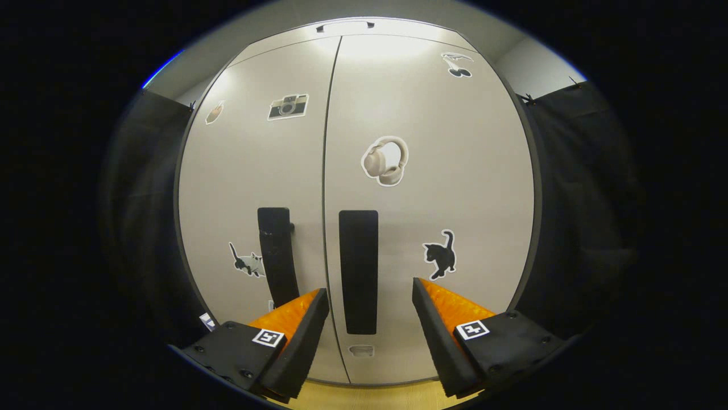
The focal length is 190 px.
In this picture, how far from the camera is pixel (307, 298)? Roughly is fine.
12 cm or so.
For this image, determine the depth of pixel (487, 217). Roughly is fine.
I'd estimate 18 cm.
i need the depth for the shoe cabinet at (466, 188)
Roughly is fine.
I'd say 17 cm.
